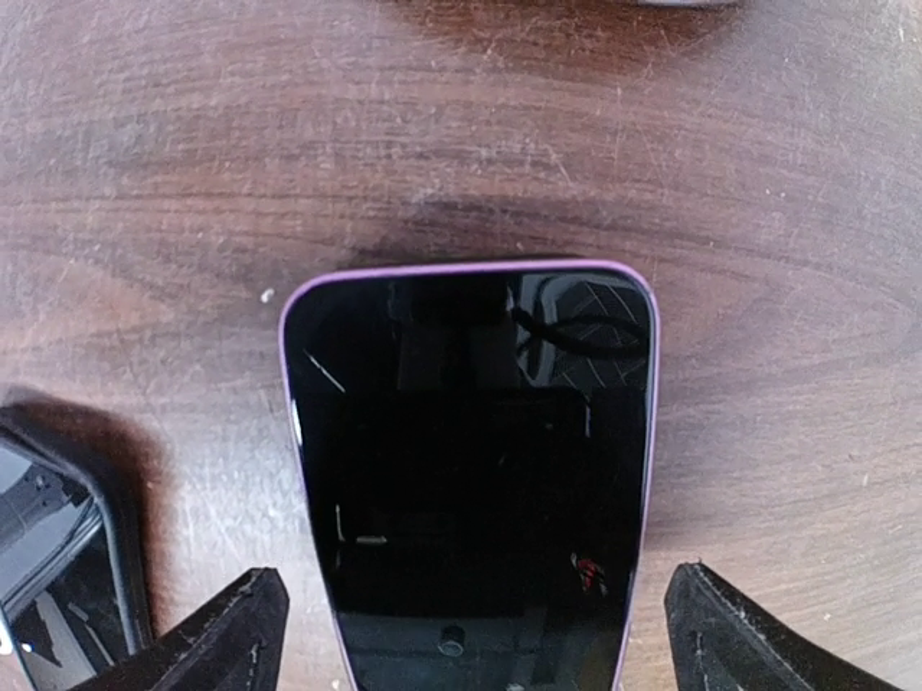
1. how to center the jaws on the phone seen at (471, 399)? left or right, up or down, how much
Round it.
Adjust 0 cm left and 4 cm up.
